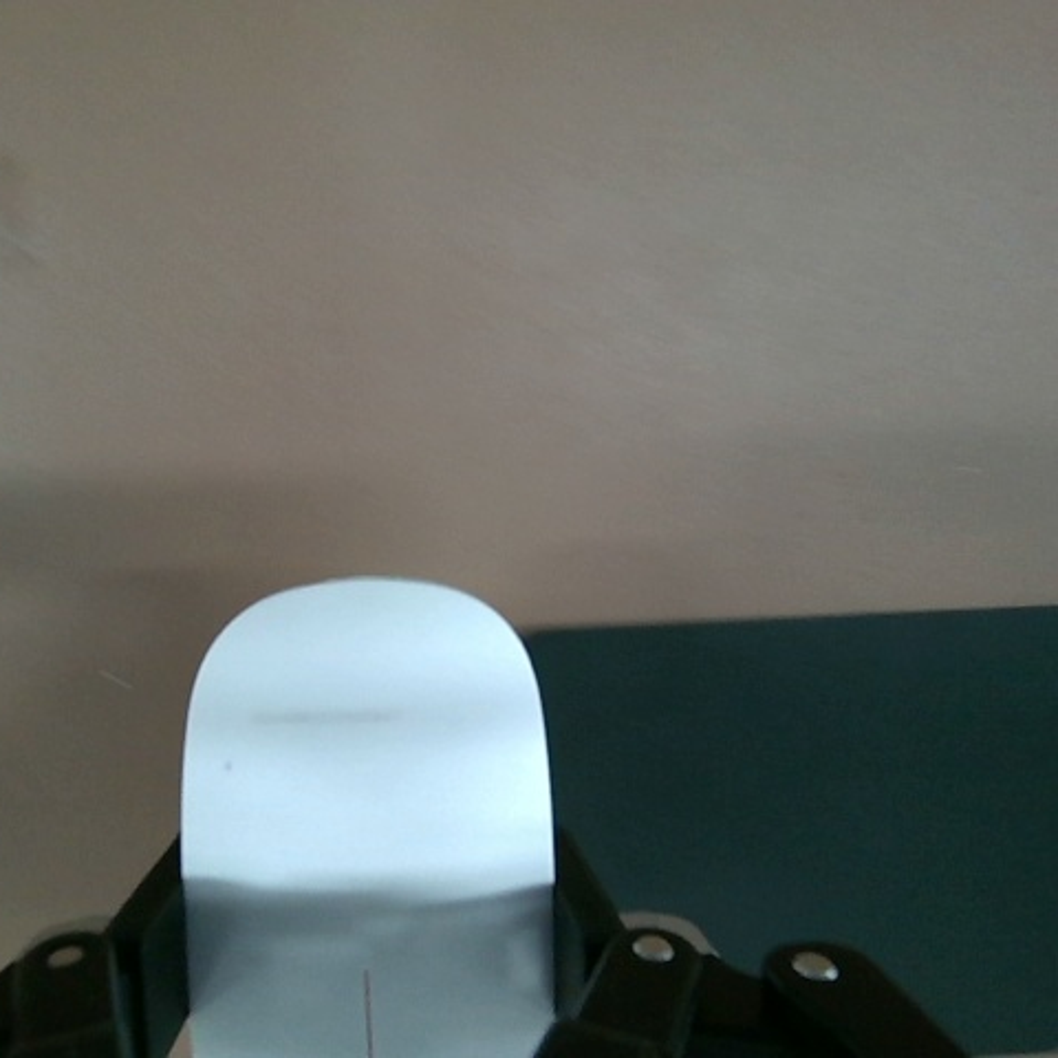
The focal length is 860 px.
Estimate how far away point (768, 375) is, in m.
0.25
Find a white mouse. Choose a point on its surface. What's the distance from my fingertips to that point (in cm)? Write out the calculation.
Where the fingertips would meet: pixel (378, 861), depth: about 16.4 cm
White mouse: pixel (364, 796), depth: about 12.9 cm
Forward = object depth - fingertip depth = 12.9 - 16.4 = -3.5 cm
Right of the fingertips: about 0.0 cm
Down from the fingertips: about -2.3 cm
Distance = sqrt(forward^2 + right^2 + down^2) = sqrt((-3.5)^2 + 0.0^2 + (-2.3)^2) = 4.2 cm
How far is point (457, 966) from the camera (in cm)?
12.8
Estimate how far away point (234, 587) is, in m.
0.25
